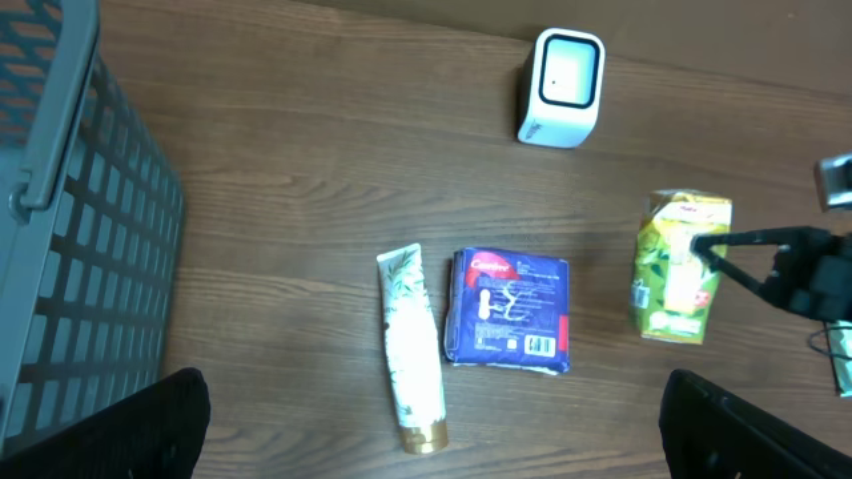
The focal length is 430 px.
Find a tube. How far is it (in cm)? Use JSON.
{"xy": [409, 319], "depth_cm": 44.8}
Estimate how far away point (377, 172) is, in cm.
53.6
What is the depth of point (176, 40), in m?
0.537
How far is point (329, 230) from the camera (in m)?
0.509
